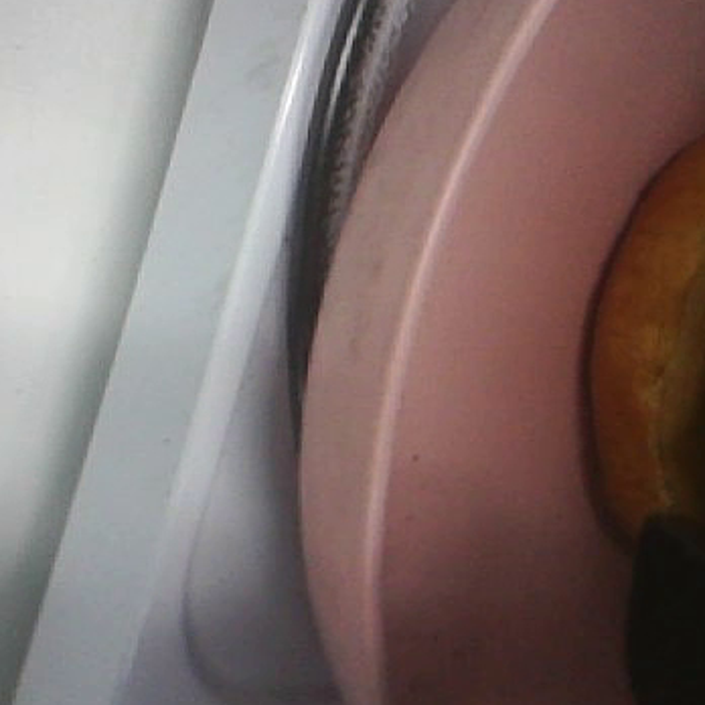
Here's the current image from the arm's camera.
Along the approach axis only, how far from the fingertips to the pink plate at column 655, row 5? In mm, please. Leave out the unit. 100
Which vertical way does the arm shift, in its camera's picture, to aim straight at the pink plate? up
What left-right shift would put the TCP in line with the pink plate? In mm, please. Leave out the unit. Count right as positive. +74
